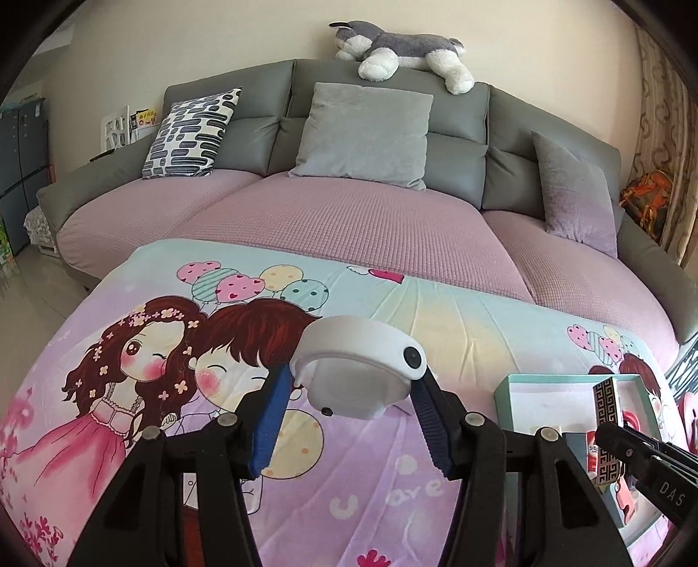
Is point (347, 450) in excess of 0.3 metres from the lens?
No
Checking: how far is point (261, 445) from my camera right now in meters? Number only.
0.070
Measured from the camera, is point (388, 71) farther than point (303, 476)?
Yes
How much distance separates the camera from point (367, 142) in meters? Number only.
0.685
For this image, determine the depth of point (385, 415). Measure in meters. Number only.
0.219
Let me know the depth of point (168, 324). Measure in meters. Number only.
0.258
